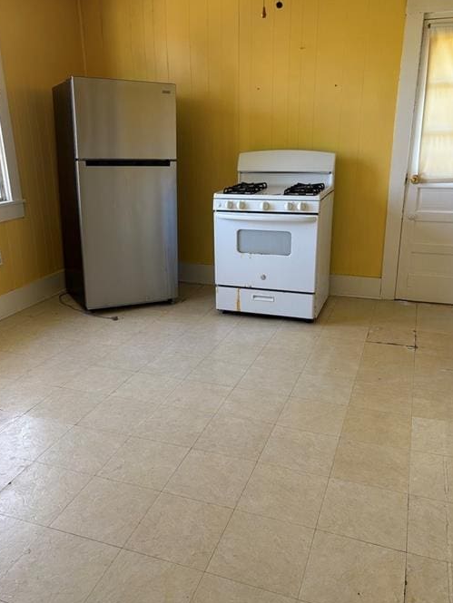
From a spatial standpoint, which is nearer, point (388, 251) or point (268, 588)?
point (268, 588)

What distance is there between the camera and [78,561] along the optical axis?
1514 mm

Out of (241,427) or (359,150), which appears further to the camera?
(359,150)

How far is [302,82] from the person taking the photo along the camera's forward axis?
144 inches

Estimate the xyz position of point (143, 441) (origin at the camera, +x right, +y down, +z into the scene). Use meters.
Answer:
(-0.35, 0.60, 2.12)

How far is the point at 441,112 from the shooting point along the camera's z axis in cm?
344

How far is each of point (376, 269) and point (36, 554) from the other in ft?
10.1

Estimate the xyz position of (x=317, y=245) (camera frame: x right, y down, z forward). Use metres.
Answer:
(0.59, -0.37, 3.27)

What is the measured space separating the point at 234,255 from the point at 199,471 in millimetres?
1811

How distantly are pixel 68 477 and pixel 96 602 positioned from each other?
589 mm

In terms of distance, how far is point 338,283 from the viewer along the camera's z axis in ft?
13.1

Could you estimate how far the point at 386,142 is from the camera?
361 cm

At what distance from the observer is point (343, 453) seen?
2.03 metres

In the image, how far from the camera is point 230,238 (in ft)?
11.2

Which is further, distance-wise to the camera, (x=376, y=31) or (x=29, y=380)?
(x=376, y=31)

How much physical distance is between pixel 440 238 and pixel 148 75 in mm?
2620

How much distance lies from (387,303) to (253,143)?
1616 millimetres

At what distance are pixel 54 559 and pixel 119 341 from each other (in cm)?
174

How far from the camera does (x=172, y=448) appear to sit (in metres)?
2.07

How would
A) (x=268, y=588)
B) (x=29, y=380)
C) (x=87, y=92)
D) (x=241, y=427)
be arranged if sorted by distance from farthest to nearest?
(x=87, y=92), (x=29, y=380), (x=241, y=427), (x=268, y=588)

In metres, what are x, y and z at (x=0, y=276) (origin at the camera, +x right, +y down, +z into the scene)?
(-1.60, -0.18, 3.50)

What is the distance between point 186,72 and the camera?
3921mm

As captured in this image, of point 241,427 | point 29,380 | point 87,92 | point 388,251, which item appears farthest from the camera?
point 388,251
